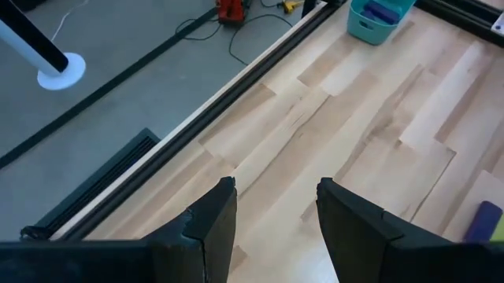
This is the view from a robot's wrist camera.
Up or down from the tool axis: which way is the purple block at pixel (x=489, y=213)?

down

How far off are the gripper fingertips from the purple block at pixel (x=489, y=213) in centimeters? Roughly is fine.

45

